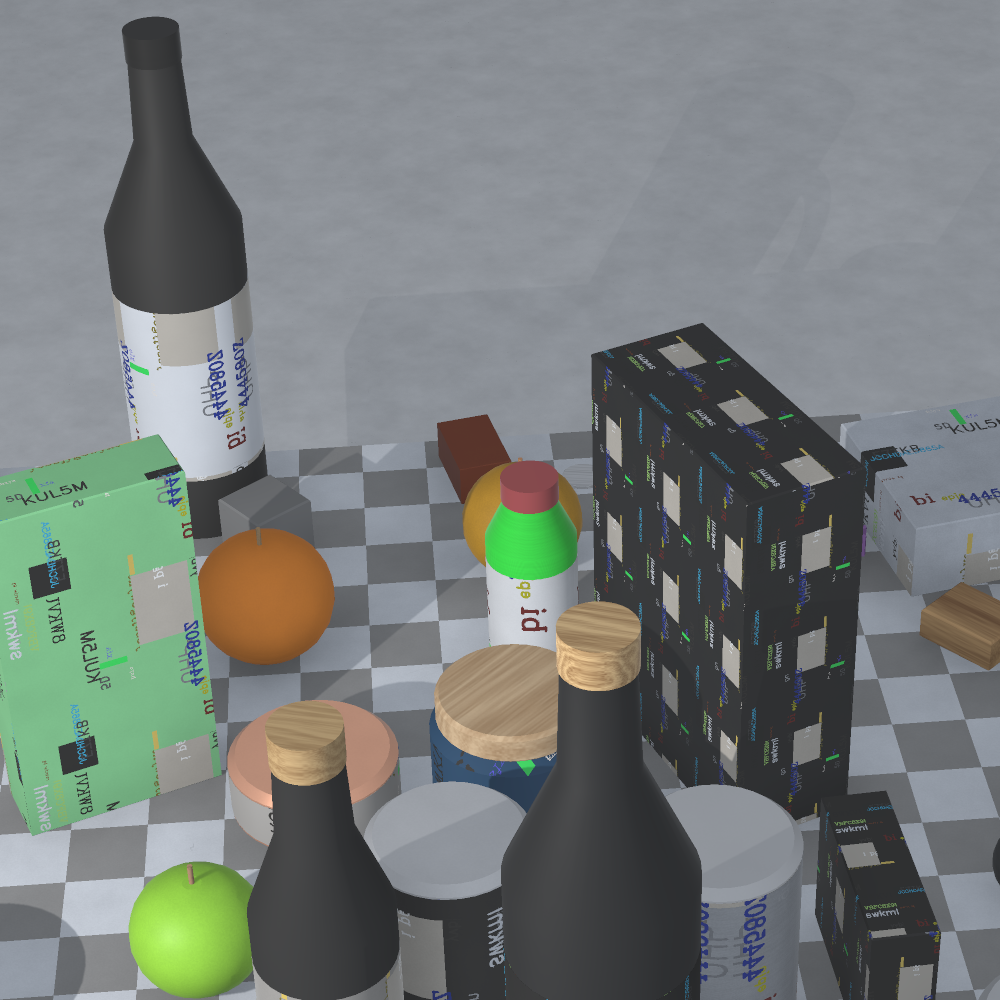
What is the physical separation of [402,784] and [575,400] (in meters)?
1.65

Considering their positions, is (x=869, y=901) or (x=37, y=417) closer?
(x=869, y=901)

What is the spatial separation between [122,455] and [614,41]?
261.6 centimetres

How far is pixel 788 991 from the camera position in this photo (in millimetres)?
1115

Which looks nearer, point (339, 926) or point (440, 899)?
point (339, 926)

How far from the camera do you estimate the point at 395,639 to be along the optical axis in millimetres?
1393

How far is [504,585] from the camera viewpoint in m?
1.32

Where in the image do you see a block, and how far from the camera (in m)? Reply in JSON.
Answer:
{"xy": [965, 624], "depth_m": 1.357}

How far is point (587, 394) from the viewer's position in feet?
9.59

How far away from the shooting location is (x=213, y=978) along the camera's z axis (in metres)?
1.15

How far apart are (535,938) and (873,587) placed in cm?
52.4

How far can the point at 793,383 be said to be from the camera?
115.32 inches

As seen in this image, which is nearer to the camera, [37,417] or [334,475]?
[334,475]

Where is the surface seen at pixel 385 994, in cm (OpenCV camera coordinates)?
(-4.6, 19.9, 102.6)

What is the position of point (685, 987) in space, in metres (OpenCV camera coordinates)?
(0.070, 0.185, 0.968)

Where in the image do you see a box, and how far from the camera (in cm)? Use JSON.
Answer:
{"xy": [101, 636], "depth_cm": 122.5}

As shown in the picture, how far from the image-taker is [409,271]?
10.415 ft

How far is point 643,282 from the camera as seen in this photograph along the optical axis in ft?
10.28

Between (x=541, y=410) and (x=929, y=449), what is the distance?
146.6cm
